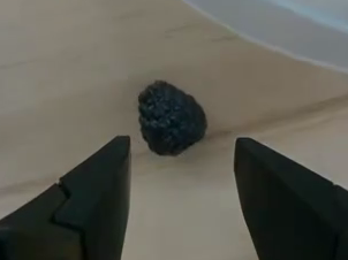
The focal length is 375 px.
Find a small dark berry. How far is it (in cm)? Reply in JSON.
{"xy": [171, 116], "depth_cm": 14.0}
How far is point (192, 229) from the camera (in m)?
0.164
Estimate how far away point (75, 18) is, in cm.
14.9
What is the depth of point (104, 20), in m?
0.149
